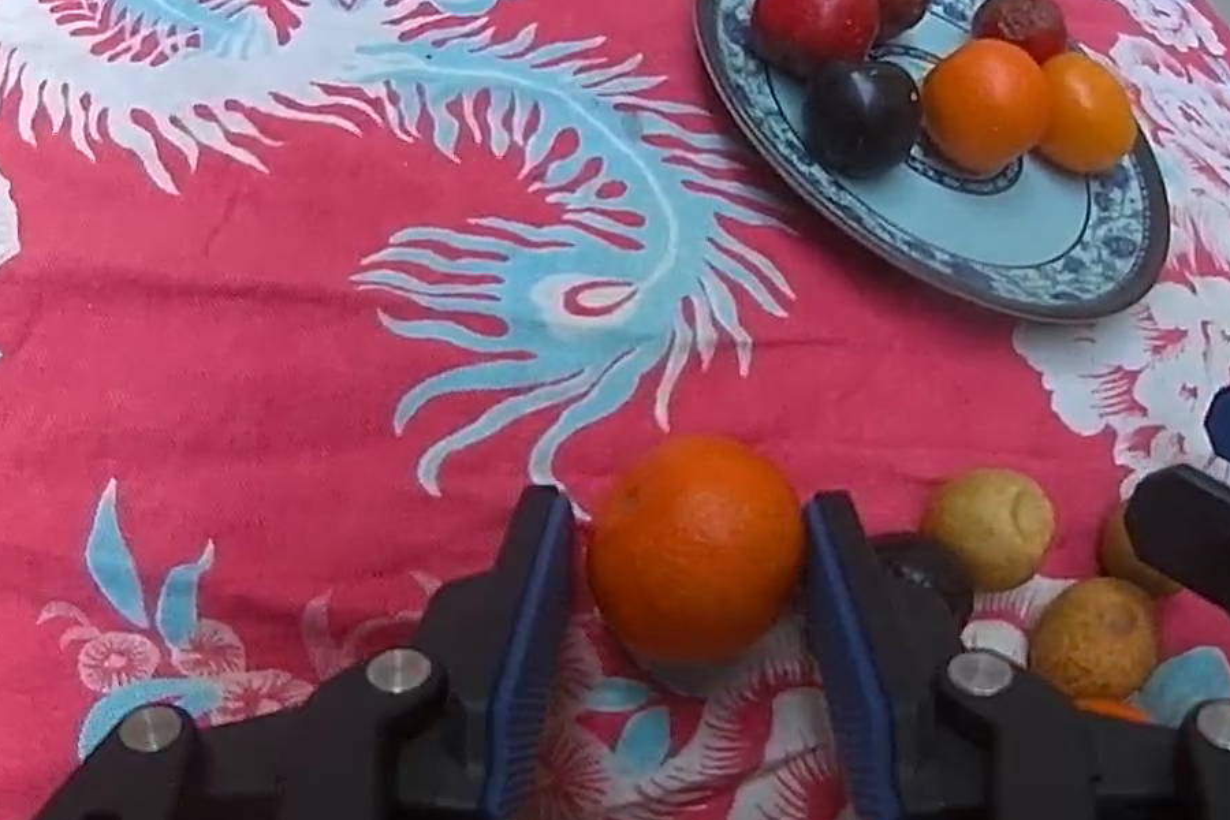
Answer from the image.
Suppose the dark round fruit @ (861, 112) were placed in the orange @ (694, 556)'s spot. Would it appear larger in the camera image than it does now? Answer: yes
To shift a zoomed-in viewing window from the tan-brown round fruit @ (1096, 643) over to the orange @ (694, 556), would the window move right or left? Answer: left
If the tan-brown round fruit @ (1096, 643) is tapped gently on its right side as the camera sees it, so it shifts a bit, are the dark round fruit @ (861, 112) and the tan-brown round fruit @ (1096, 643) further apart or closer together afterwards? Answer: closer together
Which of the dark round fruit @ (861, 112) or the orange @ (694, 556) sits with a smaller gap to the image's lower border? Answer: the orange
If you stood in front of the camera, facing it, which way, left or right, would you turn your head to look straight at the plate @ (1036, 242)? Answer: left
